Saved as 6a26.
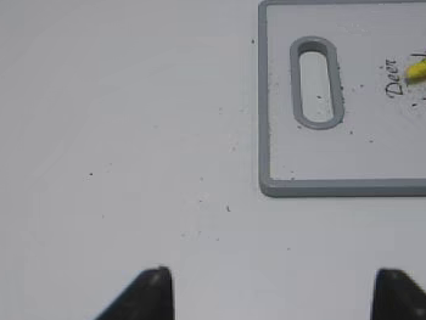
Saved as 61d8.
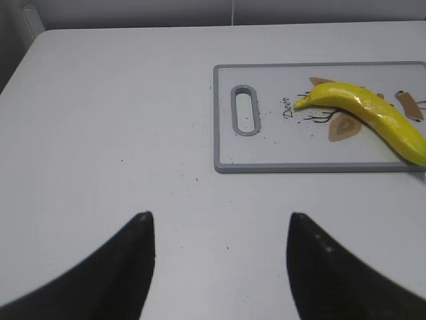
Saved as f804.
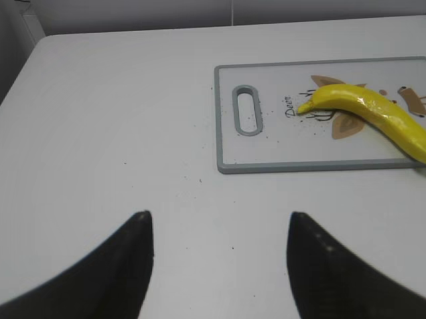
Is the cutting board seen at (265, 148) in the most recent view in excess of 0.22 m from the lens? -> Yep.
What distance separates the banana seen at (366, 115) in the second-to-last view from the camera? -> 0.453 m.
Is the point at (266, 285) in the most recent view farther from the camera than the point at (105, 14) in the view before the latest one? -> Nope.
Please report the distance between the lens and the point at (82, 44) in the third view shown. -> 0.635 m.
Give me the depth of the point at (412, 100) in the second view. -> 0.500 m.
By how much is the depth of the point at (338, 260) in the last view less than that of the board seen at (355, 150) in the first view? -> 0.349 m.
